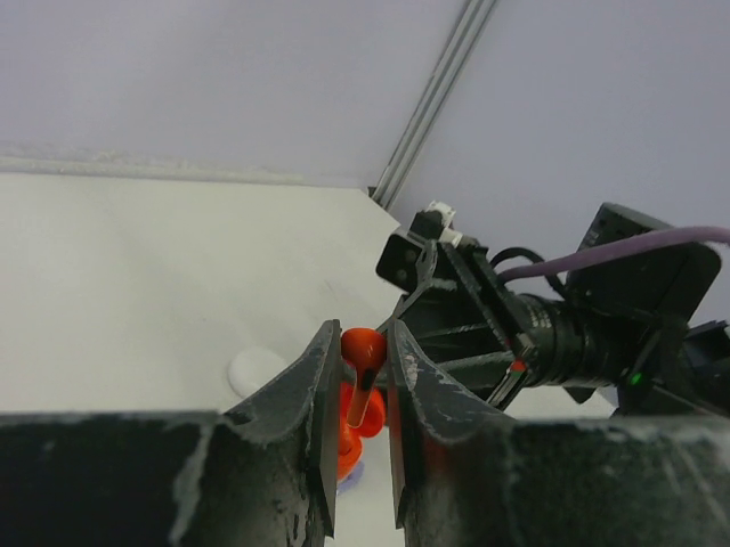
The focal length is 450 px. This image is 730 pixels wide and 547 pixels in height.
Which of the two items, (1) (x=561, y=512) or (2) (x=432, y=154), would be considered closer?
(1) (x=561, y=512)

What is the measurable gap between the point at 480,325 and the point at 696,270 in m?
0.127

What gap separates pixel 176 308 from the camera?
392 millimetres

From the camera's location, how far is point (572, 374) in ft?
0.860

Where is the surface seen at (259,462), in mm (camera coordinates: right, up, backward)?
(-11, -19, -43)

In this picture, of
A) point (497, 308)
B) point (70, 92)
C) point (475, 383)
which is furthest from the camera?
point (70, 92)

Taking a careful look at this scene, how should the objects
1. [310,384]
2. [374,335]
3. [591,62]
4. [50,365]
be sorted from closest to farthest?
[310,384] < [374,335] < [50,365] < [591,62]

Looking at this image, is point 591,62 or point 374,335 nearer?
point 374,335

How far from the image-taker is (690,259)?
0.782ft

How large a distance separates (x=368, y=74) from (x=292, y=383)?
665mm

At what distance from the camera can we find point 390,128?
789 millimetres

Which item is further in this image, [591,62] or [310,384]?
[591,62]

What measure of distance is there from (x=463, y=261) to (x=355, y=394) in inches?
5.73

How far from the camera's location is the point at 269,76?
1.858ft

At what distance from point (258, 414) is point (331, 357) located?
0.113 ft

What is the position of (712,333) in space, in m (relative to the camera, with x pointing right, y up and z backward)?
(0.212, -0.038, -0.274)

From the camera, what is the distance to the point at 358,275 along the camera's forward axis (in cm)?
58.2

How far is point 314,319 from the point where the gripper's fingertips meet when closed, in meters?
0.323

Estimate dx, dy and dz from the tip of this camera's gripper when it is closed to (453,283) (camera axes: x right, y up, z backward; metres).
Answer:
(0.048, 0.013, -0.101)

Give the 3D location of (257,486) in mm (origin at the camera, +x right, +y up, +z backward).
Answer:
(-11, -21, -44)

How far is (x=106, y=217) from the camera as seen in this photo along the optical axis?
0.447 meters

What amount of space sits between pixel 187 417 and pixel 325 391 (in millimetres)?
55

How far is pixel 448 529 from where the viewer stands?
0.163ft

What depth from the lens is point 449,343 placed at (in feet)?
0.718

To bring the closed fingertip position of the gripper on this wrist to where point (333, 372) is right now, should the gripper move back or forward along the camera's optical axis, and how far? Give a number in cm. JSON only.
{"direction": "back", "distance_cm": 4.6}

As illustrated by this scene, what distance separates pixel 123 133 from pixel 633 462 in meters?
0.572

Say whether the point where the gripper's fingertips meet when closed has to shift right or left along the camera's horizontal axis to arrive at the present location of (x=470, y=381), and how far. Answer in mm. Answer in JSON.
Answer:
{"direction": "right", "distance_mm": 48}
